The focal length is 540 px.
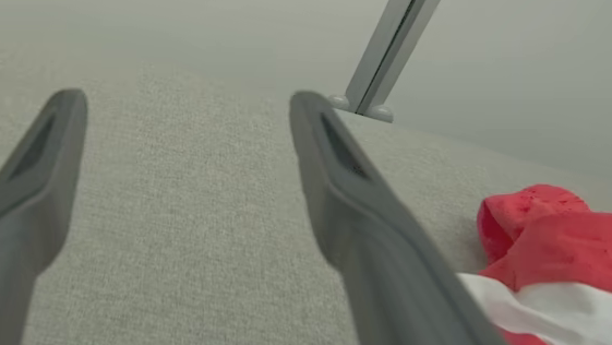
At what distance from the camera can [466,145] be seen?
0.532 metres

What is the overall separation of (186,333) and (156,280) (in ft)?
0.099

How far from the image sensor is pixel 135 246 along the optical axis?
0.277 metres

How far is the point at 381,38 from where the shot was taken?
0.764 meters

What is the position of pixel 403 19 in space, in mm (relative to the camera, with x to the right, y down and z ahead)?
(135, -213, 755)

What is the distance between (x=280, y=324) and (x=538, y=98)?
69.5 centimetres

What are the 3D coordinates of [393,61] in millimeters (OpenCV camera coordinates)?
(125, -160, 793)

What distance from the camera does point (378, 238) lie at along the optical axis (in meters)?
0.076

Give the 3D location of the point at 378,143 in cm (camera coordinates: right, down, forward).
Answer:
(5.9, -2.5, 46.9)

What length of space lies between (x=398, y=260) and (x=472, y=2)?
74.3cm

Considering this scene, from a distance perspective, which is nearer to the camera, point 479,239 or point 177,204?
point 177,204

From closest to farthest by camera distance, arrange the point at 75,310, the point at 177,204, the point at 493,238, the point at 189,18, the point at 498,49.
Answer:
the point at 75,310
the point at 177,204
the point at 493,238
the point at 189,18
the point at 498,49

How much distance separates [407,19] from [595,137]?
358 mm

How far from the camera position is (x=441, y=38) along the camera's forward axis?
0.774 meters

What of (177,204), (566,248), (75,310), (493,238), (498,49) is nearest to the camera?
(75,310)

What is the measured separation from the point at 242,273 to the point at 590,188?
40.1 cm

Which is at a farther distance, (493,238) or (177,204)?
(493,238)

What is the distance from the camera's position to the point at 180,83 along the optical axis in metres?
0.435

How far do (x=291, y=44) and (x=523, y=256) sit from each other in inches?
20.59

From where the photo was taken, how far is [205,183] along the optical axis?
334mm

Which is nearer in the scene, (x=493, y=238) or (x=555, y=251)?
(x=555, y=251)

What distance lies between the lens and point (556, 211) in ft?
1.103

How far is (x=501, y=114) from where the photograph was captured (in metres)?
0.860
